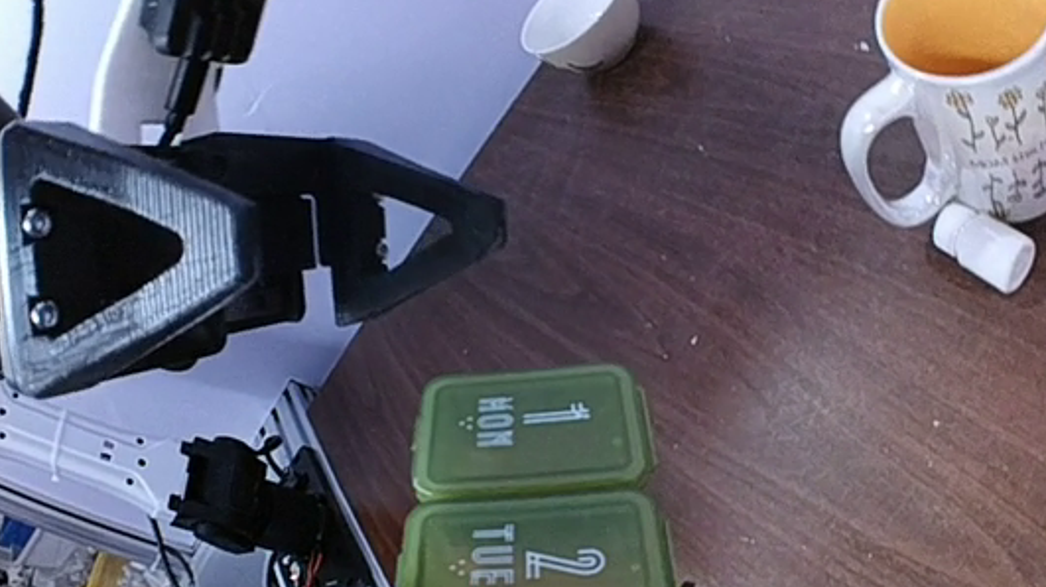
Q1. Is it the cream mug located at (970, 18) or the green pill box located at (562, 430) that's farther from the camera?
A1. The cream mug

